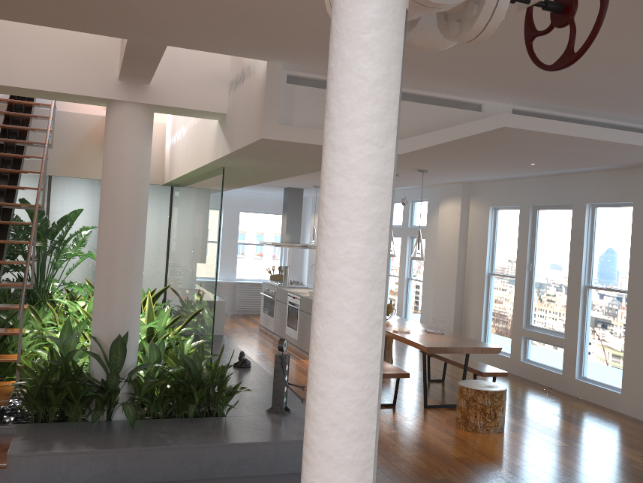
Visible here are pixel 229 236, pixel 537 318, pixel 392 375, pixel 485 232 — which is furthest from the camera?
pixel 229 236

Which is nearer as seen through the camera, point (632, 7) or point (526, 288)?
point (632, 7)

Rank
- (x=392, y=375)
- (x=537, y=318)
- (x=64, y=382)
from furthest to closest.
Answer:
(x=537, y=318) > (x=392, y=375) > (x=64, y=382)

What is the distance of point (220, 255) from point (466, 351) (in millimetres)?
7898

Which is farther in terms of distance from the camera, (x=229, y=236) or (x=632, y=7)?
(x=229, y=236)

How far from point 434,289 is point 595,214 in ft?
11.9

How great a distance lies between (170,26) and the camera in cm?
325

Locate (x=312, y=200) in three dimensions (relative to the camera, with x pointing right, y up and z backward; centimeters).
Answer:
(-19, 84, -1379)

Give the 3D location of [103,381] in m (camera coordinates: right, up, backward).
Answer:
(-1.50, -0.96, -4.64)

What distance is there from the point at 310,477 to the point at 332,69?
0.55 m

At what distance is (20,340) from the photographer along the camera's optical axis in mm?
4824

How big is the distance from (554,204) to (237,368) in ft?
15.2

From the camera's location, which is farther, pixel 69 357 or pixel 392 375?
pixel 392 375

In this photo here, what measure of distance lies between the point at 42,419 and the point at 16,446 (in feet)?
2.20

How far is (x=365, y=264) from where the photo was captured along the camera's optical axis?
0.87 metres

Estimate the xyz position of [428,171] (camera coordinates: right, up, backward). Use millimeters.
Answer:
(1167, 764, -7258)

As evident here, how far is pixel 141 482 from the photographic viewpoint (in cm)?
412

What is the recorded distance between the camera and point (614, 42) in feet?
9.88

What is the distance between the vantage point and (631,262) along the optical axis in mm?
7281

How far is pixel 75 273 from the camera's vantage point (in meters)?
8.65

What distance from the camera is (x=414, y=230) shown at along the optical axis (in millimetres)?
12207

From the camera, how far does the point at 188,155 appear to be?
6.61m

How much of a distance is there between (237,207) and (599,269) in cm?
786
